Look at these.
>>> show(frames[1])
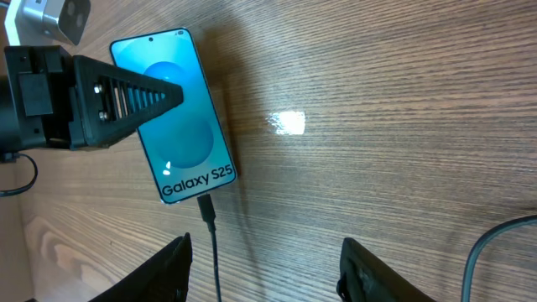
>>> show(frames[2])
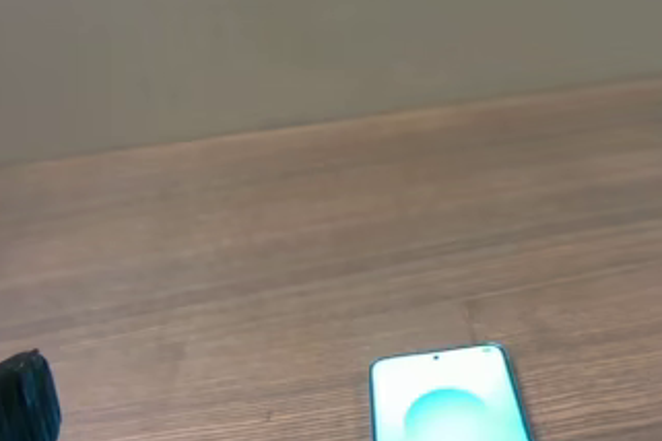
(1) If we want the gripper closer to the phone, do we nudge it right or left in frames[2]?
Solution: right
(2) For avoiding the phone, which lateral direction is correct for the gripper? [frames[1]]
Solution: right
